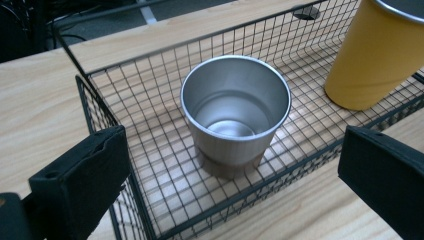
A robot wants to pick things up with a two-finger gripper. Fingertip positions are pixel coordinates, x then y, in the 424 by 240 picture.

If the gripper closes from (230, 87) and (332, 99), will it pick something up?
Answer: No

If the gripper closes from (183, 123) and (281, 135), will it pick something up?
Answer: Yes

